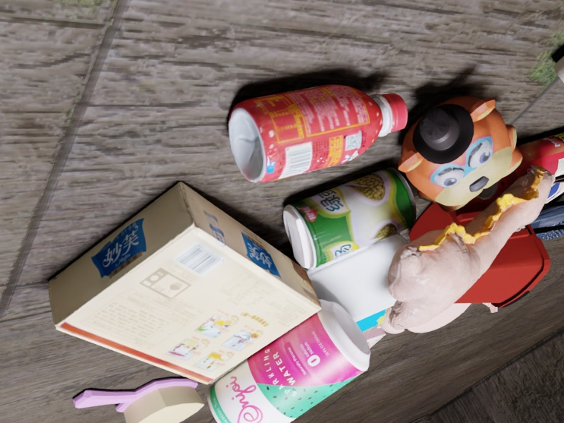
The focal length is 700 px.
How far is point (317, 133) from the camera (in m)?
0.494
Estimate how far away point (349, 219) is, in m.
0.661
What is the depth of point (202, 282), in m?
0.613
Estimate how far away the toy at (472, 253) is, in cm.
72.6
